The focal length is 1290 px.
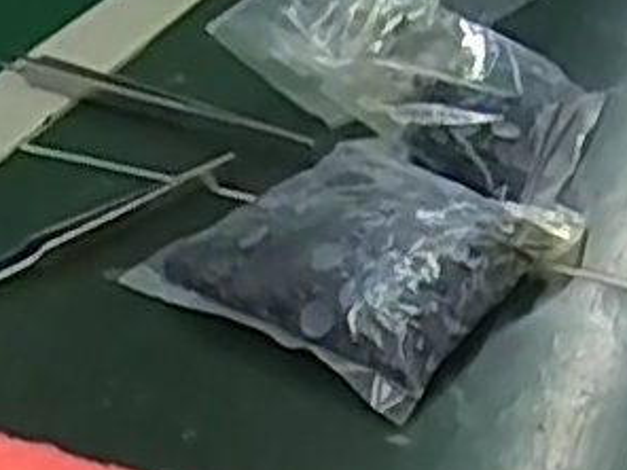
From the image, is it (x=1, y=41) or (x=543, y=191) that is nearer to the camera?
(x=543, y=191)

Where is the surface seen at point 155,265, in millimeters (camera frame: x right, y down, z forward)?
(-49, 10, 401)

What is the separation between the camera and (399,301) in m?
0.370

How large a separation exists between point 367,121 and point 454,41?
0.220ft

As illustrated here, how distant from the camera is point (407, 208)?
0.403m

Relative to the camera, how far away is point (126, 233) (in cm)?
43.2

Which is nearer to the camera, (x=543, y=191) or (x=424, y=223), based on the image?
(x=424, y=223)

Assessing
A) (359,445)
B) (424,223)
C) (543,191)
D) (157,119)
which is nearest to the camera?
(359,445)

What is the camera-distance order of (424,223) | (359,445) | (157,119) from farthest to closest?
(157,119), (424,223), (359,445)

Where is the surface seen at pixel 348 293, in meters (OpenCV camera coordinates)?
(0.010, 0.017, 0.371)

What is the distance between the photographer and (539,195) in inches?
17.60

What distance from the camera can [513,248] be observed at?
0.404 m

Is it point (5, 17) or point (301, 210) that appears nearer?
point (301, 210)

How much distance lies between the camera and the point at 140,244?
42.0cm

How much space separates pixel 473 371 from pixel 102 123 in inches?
7.83

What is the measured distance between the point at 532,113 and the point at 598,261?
0.073m

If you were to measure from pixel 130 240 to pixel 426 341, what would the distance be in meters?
0.114

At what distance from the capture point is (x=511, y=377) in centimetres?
37.0

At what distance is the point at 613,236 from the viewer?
1.436 ft

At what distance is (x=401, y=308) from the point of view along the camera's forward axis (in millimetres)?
368

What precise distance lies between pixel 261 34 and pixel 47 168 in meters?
0.094

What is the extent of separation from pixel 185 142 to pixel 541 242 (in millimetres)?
145

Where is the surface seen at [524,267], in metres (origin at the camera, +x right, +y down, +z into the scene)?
(0.066, 0.010, 0.403)
